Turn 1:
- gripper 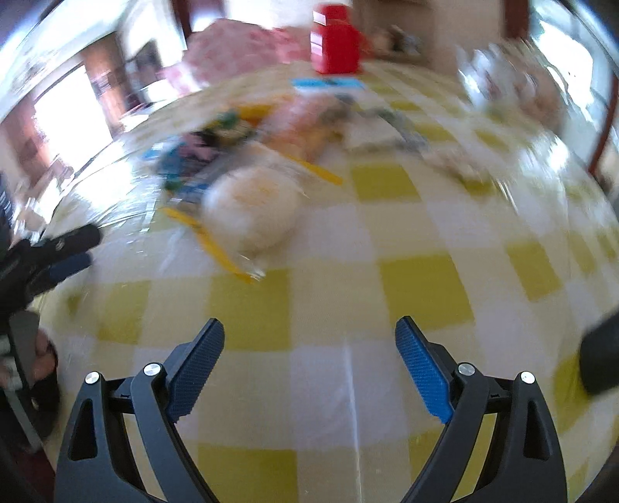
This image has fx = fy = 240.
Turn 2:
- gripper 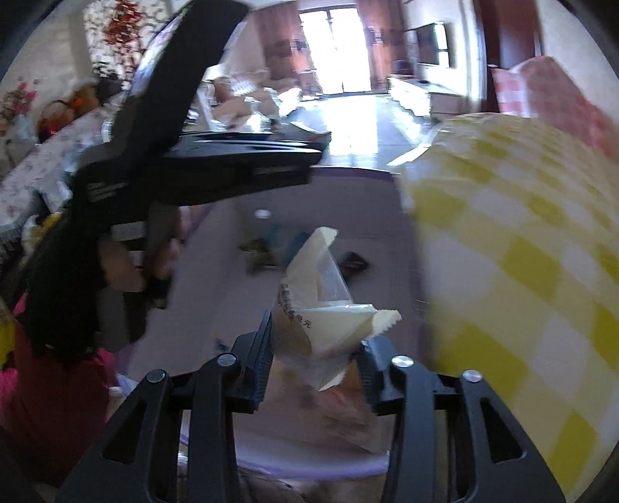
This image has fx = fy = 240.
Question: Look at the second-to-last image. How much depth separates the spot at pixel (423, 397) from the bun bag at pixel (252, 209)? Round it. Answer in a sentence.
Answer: It's 6 centimetres farther away.

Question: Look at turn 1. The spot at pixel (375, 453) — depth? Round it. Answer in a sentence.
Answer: The depth is 8 centimetres.

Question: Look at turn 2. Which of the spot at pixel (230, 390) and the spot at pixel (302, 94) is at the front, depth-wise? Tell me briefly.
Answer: Should be the spot at pixel (230, 390).

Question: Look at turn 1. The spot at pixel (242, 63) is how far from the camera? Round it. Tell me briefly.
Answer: 88 centimetres.

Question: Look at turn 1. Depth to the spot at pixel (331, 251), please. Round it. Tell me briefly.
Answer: Approximately 16 centimetres.

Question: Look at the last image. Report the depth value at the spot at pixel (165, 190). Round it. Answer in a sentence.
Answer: The spot at pixel (165, 190) sits about 8 centimetres away.

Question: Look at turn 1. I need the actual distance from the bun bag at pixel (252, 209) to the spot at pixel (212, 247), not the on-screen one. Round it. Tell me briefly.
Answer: Around 5 centimetres.

